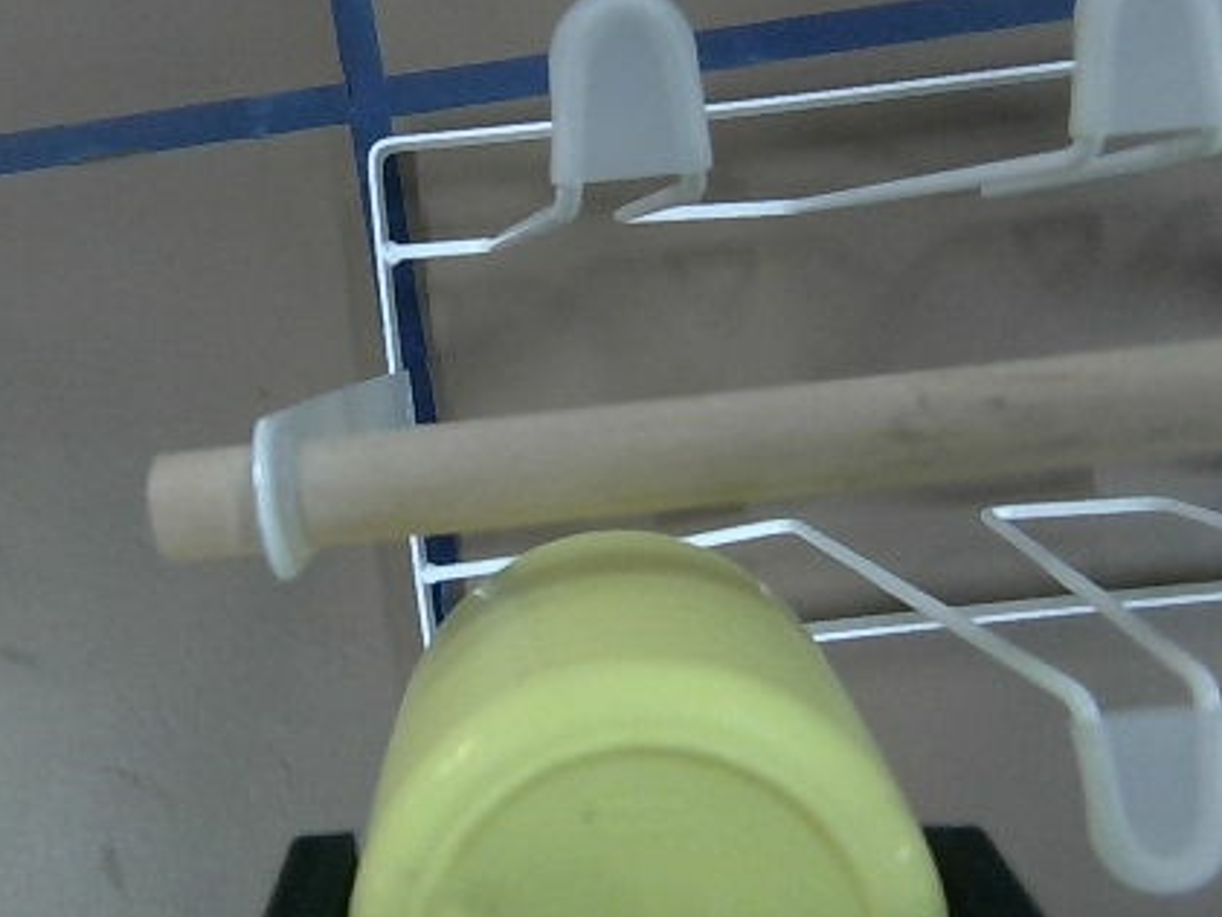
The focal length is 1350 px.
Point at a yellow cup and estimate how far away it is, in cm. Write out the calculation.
Position in the image: (648, 880)
Edges: (372, 819), (912, 819)
Size in the image = 912 - 372 = 540 px
Real size ~ 5.4 cm
Distance from the camera = focal length * real size / size in the image = 1350 * 5.4 / 540 = 13.5 cm
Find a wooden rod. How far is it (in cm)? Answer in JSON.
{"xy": [1002, 422], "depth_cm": 15.4}
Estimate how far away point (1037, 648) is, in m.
0.33
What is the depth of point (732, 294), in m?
0.33
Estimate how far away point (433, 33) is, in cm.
32.9
